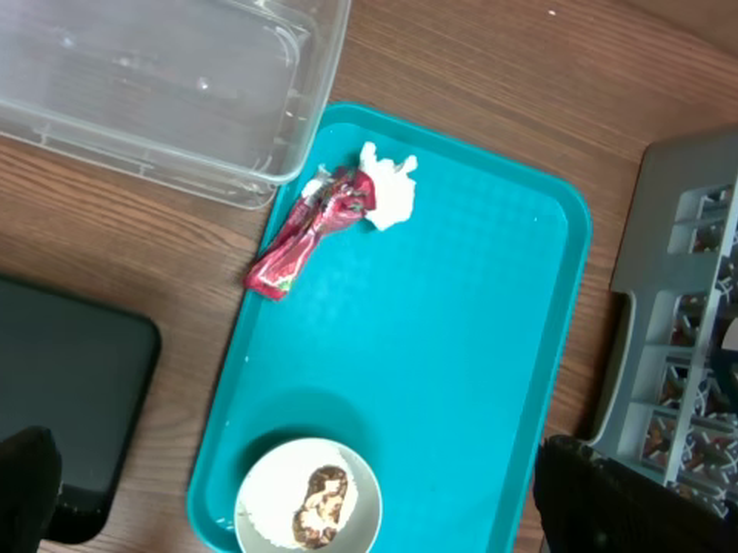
The forward distance from the fingertips along the tool axis to the wrapper at pixel <302, 238> is 32 cm.
